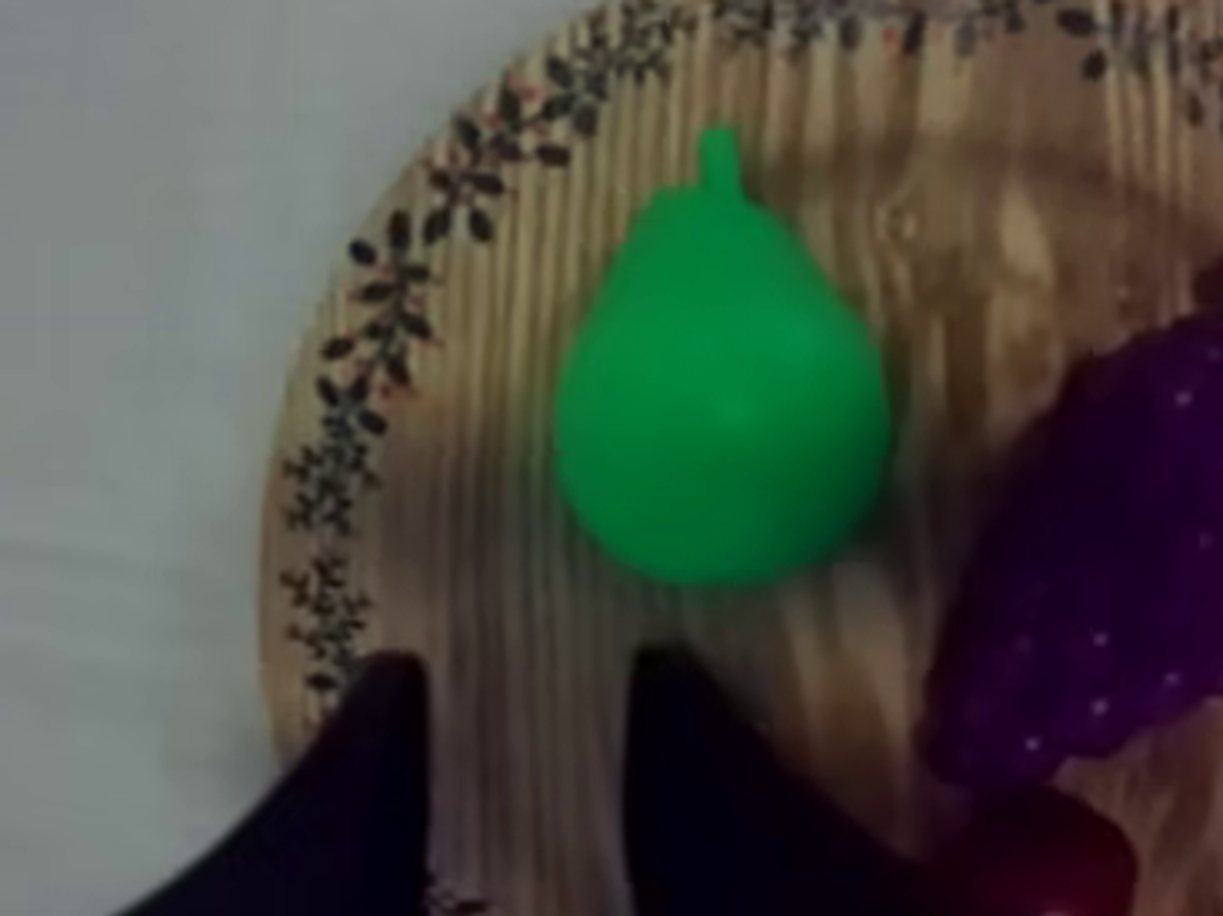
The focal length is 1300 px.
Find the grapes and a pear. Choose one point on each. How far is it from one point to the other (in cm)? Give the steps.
Grapes: at (1151, 557), depth ≈ 23.4 cm
Pear: at (718, 411), depth ≈ 24.4 cm
Offset in the image plane ≈ 9.3 cm
Depth offset = 24.4 - 23.4 = 1.0 cm
Distance = √(offset in the image plane² + depth offset²) = √(9.3² + 1.0²) = 9.4 cm
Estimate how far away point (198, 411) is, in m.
0.34
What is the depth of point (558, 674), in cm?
31.5
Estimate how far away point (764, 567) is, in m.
0.25
